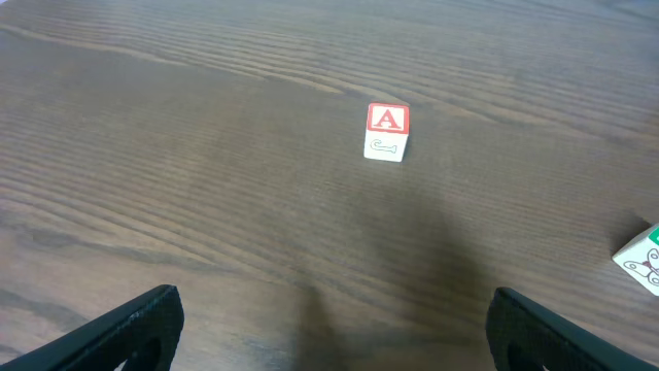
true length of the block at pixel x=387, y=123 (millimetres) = 41
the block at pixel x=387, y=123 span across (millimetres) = 29
